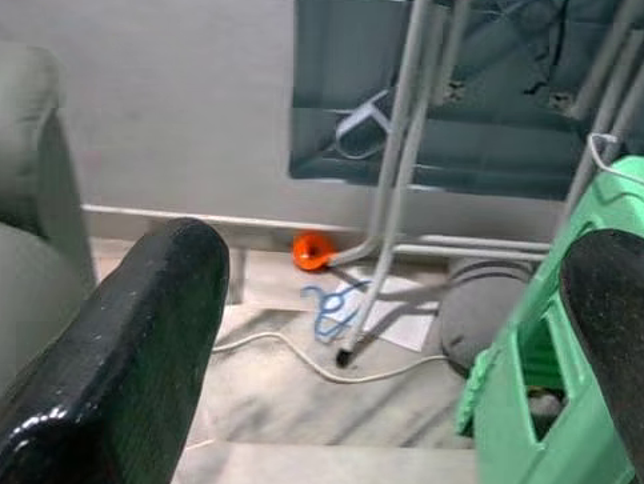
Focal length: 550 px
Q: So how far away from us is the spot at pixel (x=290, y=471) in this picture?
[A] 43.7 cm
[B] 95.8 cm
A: B
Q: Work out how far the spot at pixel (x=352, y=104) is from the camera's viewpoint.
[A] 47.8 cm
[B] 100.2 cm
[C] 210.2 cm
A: B
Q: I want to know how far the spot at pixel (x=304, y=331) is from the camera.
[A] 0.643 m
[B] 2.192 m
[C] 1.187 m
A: C
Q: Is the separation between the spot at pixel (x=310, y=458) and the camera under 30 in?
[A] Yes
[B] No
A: B
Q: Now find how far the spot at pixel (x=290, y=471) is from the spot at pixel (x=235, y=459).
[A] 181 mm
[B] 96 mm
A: B
